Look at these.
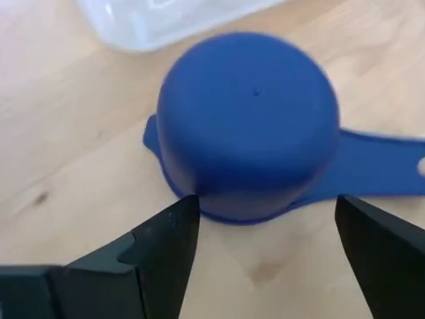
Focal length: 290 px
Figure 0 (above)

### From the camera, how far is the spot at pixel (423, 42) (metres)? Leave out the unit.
0.18

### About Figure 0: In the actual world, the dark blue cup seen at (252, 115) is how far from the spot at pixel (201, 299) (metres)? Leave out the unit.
0.08

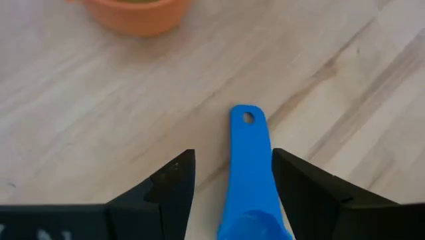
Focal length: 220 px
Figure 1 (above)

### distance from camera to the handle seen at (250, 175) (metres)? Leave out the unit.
0.16

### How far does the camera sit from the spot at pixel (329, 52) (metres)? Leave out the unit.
0.20

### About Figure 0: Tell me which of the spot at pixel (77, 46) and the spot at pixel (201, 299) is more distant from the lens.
spot at pixel (77, 46)

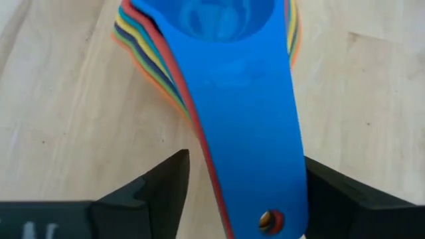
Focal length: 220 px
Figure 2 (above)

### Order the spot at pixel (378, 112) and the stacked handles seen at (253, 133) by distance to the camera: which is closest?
stacked handles seen at (253, 133)

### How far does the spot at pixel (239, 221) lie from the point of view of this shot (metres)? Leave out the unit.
0.07

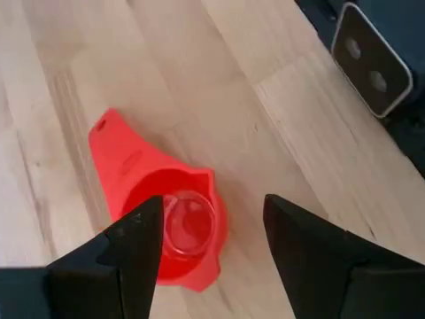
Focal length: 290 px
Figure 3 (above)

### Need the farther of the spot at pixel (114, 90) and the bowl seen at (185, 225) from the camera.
spot at pixel (114, 90)

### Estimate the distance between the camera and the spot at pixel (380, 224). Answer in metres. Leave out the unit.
0.14

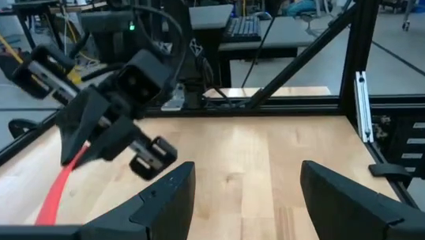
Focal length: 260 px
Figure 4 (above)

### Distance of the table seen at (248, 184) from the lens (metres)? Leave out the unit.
0.42

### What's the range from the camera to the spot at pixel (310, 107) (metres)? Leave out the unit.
0.60

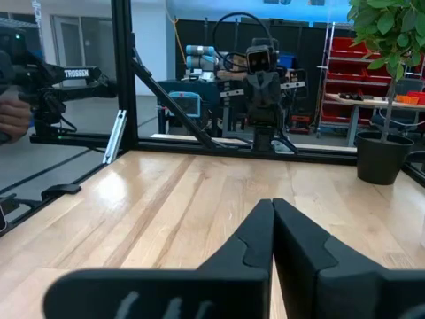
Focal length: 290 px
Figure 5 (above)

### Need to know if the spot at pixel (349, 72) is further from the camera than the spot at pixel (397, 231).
yes

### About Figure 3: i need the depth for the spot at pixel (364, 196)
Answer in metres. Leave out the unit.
0.15

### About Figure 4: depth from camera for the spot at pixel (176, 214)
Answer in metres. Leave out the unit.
0.08

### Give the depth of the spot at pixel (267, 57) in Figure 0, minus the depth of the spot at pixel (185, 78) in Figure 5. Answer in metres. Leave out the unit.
-2.67

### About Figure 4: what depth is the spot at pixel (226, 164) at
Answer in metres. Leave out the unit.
0.47

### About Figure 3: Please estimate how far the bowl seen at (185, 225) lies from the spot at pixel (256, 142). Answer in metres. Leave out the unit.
0.06

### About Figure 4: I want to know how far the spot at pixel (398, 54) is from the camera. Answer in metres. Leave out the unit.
3.62

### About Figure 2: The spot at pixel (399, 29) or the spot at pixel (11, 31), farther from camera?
spot at pixel (399, 29)

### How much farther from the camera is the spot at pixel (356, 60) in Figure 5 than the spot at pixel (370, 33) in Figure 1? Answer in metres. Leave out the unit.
3.23

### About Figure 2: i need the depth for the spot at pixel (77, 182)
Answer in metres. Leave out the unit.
0.13

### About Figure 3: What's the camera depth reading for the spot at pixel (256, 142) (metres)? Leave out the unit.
0.17

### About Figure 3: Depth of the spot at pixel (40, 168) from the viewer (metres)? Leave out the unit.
0.22

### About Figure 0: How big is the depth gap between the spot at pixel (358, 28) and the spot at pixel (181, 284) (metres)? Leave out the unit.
0.09

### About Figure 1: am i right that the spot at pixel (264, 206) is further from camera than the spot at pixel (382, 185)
no

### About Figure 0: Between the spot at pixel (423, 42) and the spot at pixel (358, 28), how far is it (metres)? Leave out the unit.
0.05

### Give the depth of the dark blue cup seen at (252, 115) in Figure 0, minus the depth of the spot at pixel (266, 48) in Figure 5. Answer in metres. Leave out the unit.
-0.46

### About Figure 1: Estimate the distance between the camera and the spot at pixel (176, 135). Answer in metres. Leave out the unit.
0.17

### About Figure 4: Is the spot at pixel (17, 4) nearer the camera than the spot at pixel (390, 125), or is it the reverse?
spot at pixel (390, 125)

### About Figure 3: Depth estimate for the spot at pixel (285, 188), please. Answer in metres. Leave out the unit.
0.16

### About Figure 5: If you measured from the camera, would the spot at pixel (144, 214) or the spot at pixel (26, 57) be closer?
spot at pixel (144, 214)

